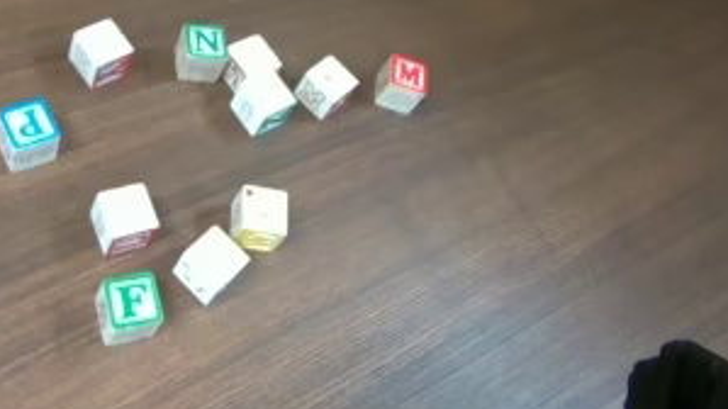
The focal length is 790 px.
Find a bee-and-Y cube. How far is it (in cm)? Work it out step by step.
Pixel: (125, 220)
Opposite edges: (116, 187), (132, 249)
Size in pixels = √((132 - 116)² + (249 - 187)²) = 64 px
Real size ≈ 3.7 cm
Depth = focal length · real size / size in pixels = 790 · 3.7 / 64 = 45.7 cm
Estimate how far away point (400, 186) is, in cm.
57.9
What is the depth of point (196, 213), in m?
0.513
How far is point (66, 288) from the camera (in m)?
0.460
